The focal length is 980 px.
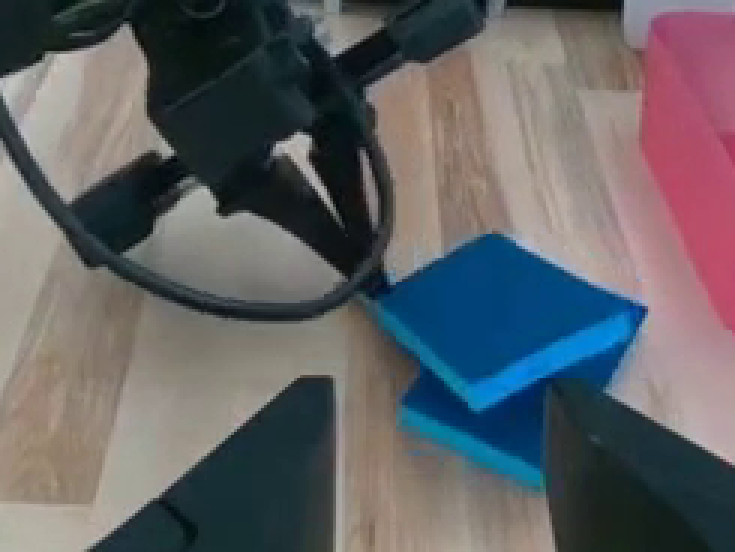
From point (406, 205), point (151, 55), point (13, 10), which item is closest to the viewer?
point (13, 10)

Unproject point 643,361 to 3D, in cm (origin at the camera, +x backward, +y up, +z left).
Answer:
(-41.2, -3.6, -11.5)

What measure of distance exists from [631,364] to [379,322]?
107 mm

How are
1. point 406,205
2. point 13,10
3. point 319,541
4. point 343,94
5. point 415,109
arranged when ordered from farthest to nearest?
point 415,109, point 406,205, point 343,94, point 13,10, point 319,541

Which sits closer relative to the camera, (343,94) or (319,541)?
(319,541)

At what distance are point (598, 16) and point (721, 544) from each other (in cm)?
62.6

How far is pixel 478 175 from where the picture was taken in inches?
20.04

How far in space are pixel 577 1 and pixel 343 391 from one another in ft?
1.255

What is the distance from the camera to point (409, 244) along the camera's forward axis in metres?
0.463

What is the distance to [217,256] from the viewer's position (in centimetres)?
44.6

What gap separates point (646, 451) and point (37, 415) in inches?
12.73

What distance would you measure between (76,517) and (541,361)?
177mm

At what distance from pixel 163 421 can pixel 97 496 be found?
0.130 feet

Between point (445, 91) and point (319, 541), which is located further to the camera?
point (445, 91)

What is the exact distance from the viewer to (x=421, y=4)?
37.2 cm

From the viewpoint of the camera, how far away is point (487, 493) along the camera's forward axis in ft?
1.168

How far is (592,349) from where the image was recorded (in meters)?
0.382

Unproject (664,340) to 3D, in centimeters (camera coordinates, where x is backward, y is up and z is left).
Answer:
(-42.2, -2.7, -12.7)

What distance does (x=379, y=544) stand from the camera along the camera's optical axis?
337mm

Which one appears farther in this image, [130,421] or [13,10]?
[130,421]

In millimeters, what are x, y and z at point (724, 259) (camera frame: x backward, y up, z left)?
(-426, 7, -155)

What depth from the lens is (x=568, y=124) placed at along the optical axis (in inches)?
21.61

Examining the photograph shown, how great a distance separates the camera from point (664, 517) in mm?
75
